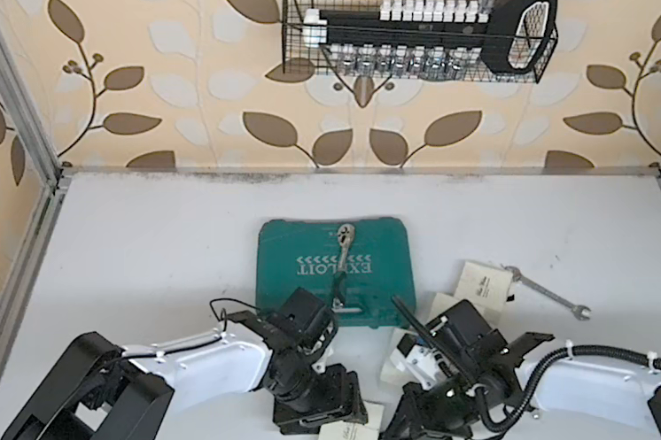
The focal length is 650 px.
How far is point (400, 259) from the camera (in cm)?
106.2
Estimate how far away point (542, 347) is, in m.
0.685
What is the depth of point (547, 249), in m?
1.115
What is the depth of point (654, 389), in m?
0.519
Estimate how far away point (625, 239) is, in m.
1.132
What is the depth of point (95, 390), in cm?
53.0
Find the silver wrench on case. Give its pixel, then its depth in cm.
(345, 235), 104.8 cm
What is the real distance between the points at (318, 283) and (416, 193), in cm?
33.6
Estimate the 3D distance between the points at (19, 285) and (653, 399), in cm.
100.1
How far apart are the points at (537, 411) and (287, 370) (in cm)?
26.5
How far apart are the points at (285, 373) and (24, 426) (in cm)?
28.5
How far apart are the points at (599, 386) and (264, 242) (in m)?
0.607
